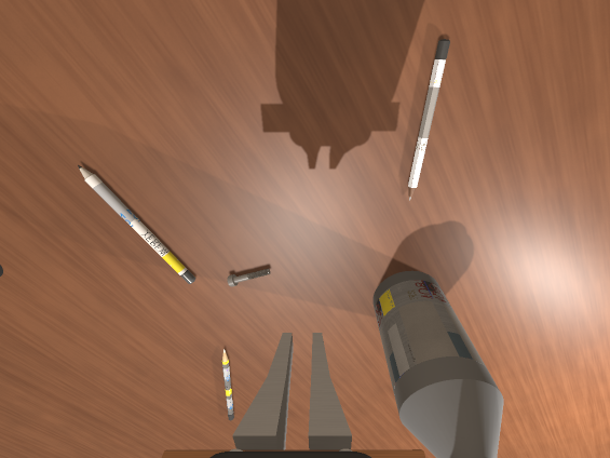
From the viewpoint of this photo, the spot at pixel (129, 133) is 23 centimetres away.
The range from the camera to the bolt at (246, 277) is 28 centimetres.
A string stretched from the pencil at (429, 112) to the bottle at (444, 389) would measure 19 centimetres.
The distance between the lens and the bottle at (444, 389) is 17 centimetres.
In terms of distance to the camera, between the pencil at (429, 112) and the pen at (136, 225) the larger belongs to the pen.
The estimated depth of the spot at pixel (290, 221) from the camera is 26 centimetres.
